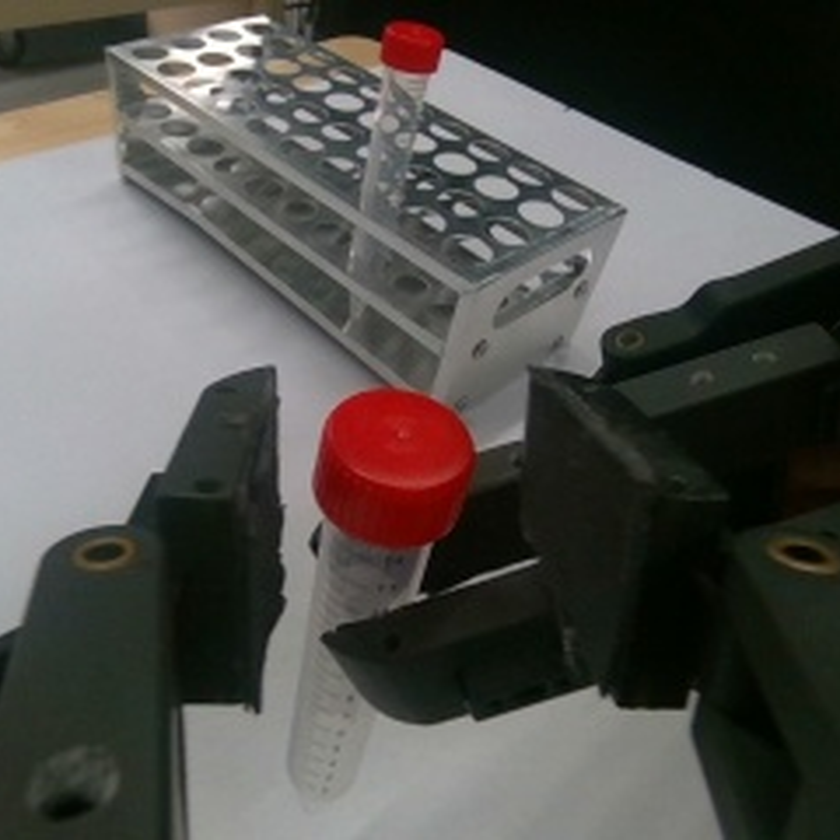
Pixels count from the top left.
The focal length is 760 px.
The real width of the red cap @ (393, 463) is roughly 2.0 cm.
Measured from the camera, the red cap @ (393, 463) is 9.8 cm away.
